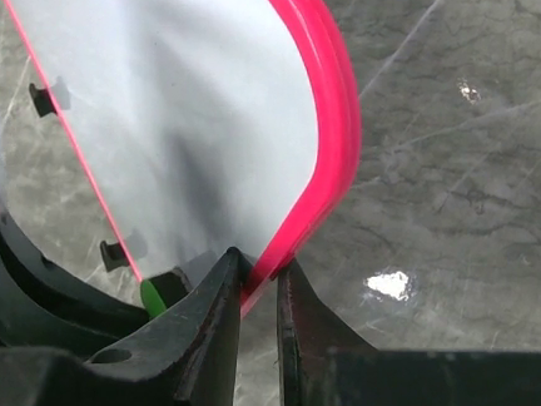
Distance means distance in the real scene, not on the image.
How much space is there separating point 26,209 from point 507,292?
15.77 inches

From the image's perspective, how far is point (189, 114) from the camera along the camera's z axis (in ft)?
0.525

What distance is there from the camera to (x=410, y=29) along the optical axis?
0.271 meters

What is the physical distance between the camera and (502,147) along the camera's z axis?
9.76 inches

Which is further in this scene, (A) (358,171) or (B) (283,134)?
(A) (358,171)

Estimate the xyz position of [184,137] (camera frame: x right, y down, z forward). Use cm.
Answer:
(-3.0, -2.3, 17.3)

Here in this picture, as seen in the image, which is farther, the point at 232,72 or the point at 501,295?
the point at 501,295

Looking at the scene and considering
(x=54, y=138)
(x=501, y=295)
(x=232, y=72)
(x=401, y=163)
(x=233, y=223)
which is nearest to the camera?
(x=232, y=72)

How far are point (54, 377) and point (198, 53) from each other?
115 millimetres

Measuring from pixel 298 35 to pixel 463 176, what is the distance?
19.9 centimetres

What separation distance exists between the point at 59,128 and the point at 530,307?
0.380 meters

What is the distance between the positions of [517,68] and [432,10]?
2.19 inches

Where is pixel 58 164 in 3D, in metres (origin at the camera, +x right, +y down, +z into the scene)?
(-0.184, -0.033, 0.427)

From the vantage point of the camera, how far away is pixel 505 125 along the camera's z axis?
0.811 ft

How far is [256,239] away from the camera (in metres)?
0.140

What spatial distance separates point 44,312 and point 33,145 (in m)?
0.324

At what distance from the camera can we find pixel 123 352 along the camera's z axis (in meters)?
0.077

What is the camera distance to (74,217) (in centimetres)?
41.7

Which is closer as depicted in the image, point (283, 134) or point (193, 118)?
point (283, 134)

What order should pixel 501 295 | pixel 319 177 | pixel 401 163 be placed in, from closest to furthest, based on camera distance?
1. pixel 319 177
2. pixel 501 295
3. pixel 401 163

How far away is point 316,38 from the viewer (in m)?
0.083

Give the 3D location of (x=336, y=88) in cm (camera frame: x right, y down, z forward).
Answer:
(1.1, -2.0, 8.4)

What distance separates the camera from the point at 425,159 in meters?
0.268
